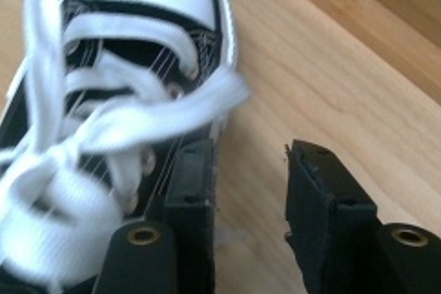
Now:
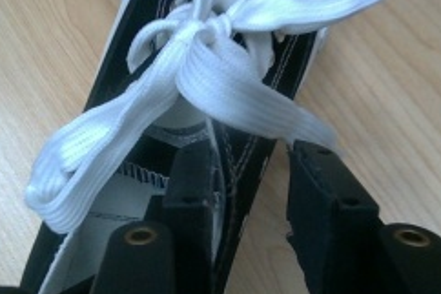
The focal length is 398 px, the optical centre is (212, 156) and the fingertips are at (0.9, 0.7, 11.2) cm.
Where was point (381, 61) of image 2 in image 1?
[293, 130]
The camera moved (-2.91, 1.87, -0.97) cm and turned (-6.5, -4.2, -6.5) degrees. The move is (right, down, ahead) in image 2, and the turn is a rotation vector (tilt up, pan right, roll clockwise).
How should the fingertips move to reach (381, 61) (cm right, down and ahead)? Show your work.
Match in image 1: (293, 130)
Lens distortion: small
Corrected for the turn = (293, 130) rotated by (6.5, 4.2, 6.5) degrees = (330, 95)
Parallax in x = 330 − 381 = -51 px
Pixels from centre = 330 − 212 = 118 px
Depth = (focal length × move right − pixels from centre × move ahead) / parallax = (398 × (-2.91) − 118 × (-0.97)) / (-51) = (-1158.18 − (-114.46)) / (-51) = -1043.72 / (-51) = 20.5 cm
Right of the camera = (x − centre x) × depth / focal length = (381 − 212) × 20.5 / 398 = 8.7 cm
Down from the camera = (y − centre y) × depth / focal length = (61 − 156) × 20.5 / 398 = -4.9 cm
Offset = (right, down, depth) − fingertips = (8.7, -4.9, 20.5) − (0.9, 0.7, 11.2) = (7.8, -5.6, 9.3) cm
Would the fingertips close on that exact spot? no
